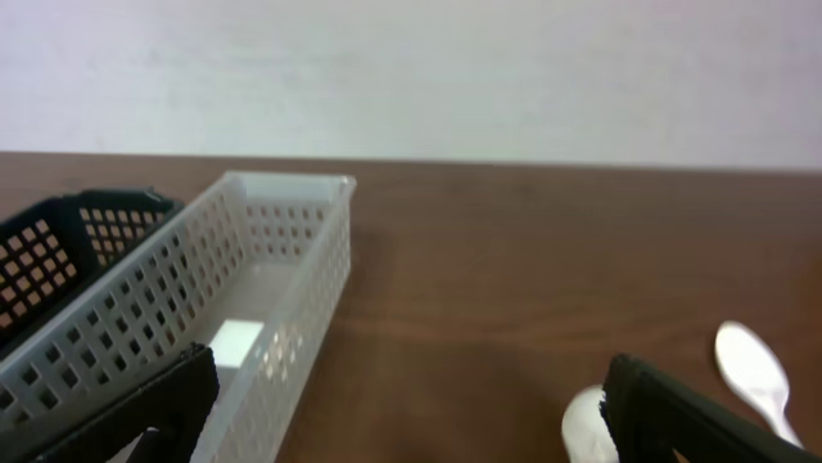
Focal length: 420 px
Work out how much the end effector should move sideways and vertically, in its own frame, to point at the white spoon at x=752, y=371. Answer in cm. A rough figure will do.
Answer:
Right: 24 centimetres, down: 14 centimetres.
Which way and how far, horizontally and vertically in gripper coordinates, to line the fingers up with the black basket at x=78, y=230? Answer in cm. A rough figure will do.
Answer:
Left: 28 centimetres, down: 7 centimetres.
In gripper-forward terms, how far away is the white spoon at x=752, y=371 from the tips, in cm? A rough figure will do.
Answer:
About 15 centimetres.
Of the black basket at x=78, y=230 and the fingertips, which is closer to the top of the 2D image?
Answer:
The black basket at x=78, y=230.
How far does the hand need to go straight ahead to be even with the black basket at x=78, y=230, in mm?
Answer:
About 241 millimetres.
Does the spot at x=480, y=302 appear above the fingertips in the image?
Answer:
Yes.
